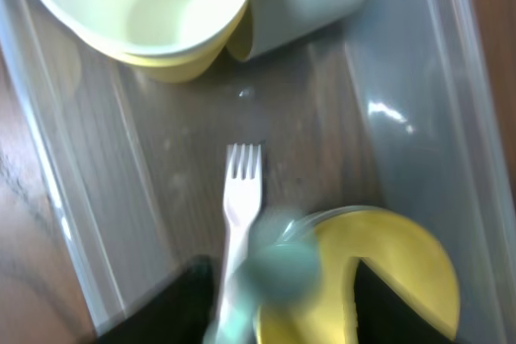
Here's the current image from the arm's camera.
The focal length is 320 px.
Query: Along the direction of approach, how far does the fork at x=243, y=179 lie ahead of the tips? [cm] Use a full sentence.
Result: Along the tool axis, the fork at x=243, y=179 sits beyond the tool tip by 13.0 cm.
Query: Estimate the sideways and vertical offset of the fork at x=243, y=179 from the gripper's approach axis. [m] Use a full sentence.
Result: Aligning the claw with the fork at x=243, y=179 in the tool frame takes 0.026 m to the left and 0.032 m down.
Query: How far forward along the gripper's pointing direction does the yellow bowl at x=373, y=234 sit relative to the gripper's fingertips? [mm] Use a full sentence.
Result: The approach depth from the fingertips to the yellow bowl at x=373, y=234 is about 80 mm.
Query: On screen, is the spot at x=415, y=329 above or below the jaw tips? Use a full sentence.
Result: The spot at x=415, y=329 appears below the jaw tips in the photo.
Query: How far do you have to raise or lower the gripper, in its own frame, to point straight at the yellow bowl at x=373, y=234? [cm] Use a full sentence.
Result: The up/down move of the end effector in its own frame that lines it up with the yellow bowl at x=373, y=234 is 4.2 cm down.
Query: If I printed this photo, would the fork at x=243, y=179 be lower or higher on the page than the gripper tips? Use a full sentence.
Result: In the photo, the fork at x=243, y=179 appears higher than the gripper tips.
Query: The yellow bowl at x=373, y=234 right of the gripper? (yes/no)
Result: Yes
